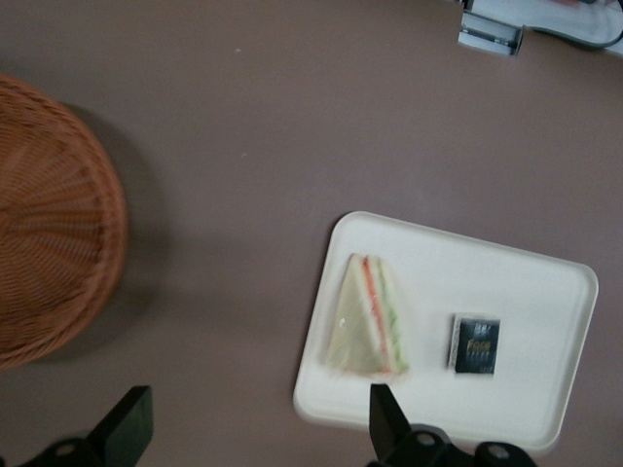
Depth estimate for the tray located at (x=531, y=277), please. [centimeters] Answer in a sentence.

From the viewpoint of this photo, the tray located at (x=531, y=277) is 50.4 cm away.

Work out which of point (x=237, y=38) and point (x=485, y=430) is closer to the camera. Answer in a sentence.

In the depth comparison of point (x=237, y=38) and point (x=485, y=430), the closer one is point (x=237, y=38).

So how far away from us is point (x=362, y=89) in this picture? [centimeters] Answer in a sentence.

Point (x=362, y=89) appears at a camera distance of 46.1 cm.

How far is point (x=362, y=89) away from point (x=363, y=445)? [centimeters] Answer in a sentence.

The real-world distance between point (x=362, y=89) and point (x=363, y=445) is approximately 45.3 cm.

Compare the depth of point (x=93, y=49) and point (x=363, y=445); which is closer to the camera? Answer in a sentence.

Comparing point (x=93, y=49) and point (x=363, y=445), the smaller distance from the camera belongs to point (x=93, y=49).

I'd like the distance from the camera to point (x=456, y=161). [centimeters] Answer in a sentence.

The estimated depth of point (x=456, y=161) from the camera is 48.2 cm.

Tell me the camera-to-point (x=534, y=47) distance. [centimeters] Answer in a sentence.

The camera is separated from point (x=534, y=47) by 48.5 cm.

